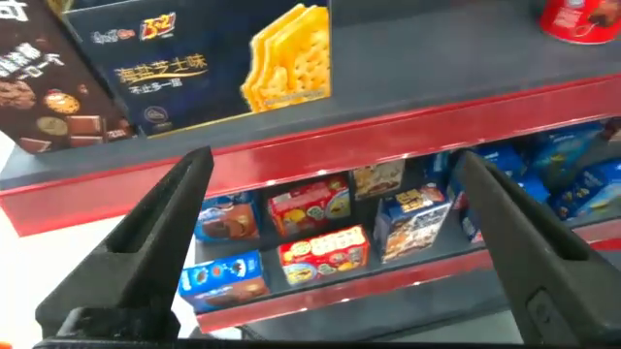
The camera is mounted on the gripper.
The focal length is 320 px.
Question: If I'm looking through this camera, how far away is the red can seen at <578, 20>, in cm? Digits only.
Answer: 27.9

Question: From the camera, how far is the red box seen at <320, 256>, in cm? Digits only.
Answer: 52.4

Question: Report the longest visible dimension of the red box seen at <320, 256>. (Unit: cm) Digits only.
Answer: 14.8

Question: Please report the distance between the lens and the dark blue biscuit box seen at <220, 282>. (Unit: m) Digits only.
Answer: 0.501

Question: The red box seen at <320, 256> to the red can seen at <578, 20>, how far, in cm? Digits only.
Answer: 42.6

